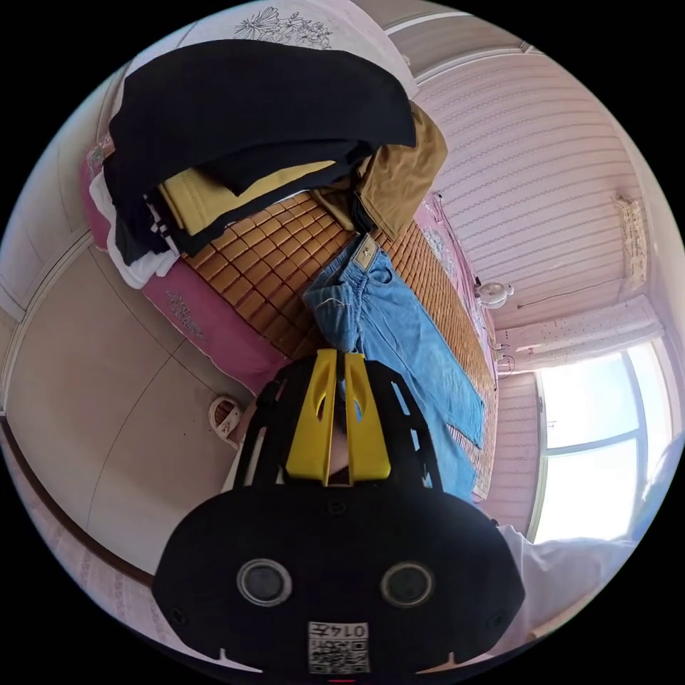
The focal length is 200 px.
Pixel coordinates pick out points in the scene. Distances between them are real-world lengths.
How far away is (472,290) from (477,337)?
0.39 meters

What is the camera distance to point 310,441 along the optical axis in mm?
69

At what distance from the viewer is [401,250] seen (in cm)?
49.7

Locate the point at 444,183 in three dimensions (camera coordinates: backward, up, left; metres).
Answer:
(-1.152, 1.309, -0.797)

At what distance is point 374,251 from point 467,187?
5.249 ft

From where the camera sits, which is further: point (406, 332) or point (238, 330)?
point (406, 332)

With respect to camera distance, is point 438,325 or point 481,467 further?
point 481,467

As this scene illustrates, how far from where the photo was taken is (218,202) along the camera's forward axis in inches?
4.49

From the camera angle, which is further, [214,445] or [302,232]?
[214,445]

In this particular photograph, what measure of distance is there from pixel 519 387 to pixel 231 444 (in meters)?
2.18

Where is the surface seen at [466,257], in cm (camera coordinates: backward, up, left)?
(-133.9, 72.4, -97.5)

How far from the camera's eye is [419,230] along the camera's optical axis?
67.6 centimetres

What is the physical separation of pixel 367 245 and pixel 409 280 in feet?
0.68

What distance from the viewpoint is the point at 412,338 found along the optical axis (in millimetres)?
426

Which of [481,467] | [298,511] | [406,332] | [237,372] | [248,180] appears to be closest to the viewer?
[298,511]

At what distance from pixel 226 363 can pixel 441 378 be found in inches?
20.13

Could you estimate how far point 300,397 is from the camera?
86 mm

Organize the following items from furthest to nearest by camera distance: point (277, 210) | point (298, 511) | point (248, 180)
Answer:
point (277, 210) → point (248, 180) → point (298, 511)

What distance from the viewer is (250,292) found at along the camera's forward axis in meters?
0.21

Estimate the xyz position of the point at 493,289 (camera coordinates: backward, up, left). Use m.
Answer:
(-1.103, 0.399, -1.007)

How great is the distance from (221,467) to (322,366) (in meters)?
0.64

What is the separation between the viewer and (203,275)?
18.2 centimetres

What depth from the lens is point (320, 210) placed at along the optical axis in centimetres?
31.7
